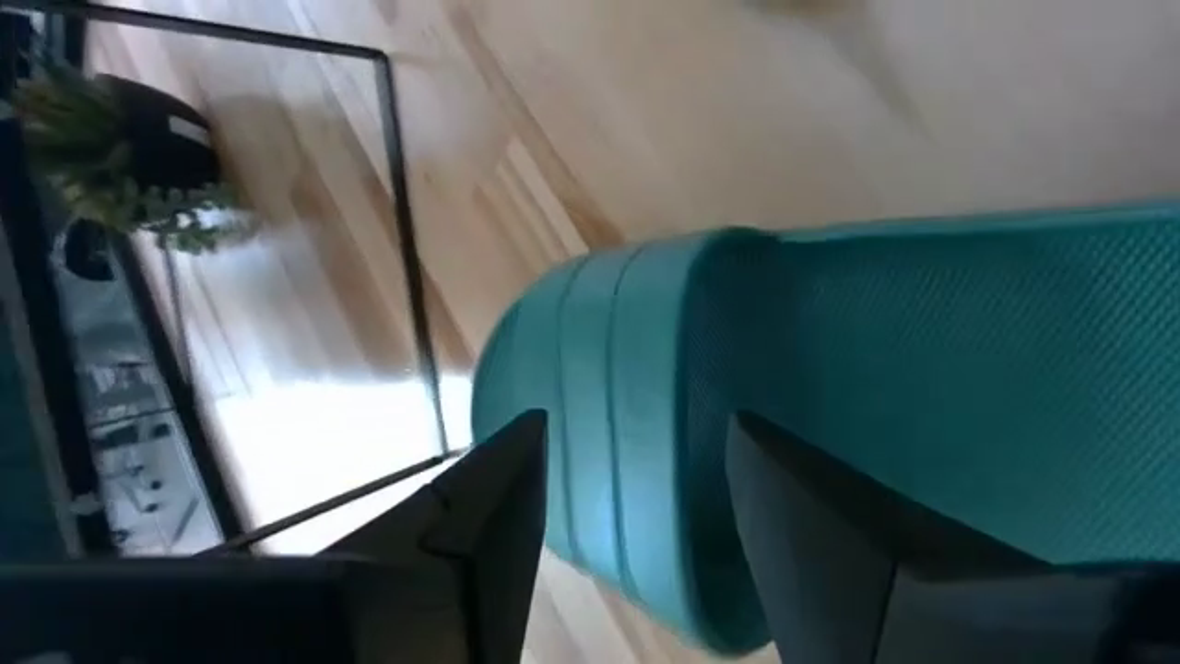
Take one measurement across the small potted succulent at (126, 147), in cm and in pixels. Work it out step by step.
True size ~ 9.8 cm
Edge pixels: (107, 228), (142, 85)
Size in pixels = sqrt((142 - 107)**2 + (228 - 85)**2) = 147 px
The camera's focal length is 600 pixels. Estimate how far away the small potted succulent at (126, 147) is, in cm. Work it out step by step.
Depth = focal length * true size / size in pixels = 600 * 9.8 / 147 = 40.0 cm
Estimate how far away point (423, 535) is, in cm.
6.1
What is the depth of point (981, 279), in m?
0.136
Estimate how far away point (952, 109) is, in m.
0.141
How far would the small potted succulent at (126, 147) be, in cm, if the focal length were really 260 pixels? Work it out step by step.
Depth = focal length * true size / size in pixels = 260 * 9.8 / 147 = 17.3 cm
